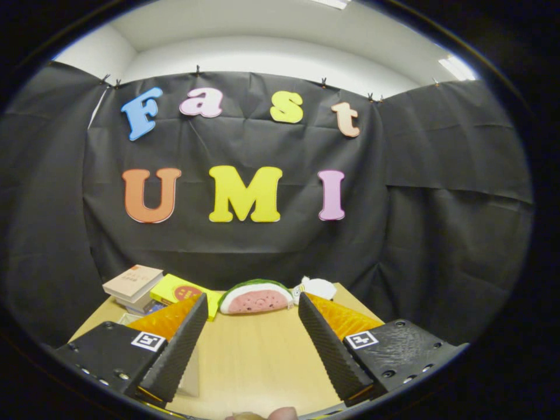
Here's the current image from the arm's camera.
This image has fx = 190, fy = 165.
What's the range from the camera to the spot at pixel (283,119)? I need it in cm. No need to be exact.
It's about 90 centimeters away.
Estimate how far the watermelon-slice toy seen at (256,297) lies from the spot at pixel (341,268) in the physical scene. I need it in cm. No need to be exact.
Looks like 65 centimeters.
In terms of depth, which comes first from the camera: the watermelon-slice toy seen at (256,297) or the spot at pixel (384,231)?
Going with the watermelon-slice toy seen at (256,297).
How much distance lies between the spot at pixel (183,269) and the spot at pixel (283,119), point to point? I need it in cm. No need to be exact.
It's about 105 centimeters.
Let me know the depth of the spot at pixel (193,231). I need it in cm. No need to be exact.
Roughly 83 centimeters.
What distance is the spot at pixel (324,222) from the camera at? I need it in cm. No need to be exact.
Estimated at 101 centimeters.
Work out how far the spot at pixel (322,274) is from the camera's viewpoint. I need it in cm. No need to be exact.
It's roughly 104 centimeters from the lens.
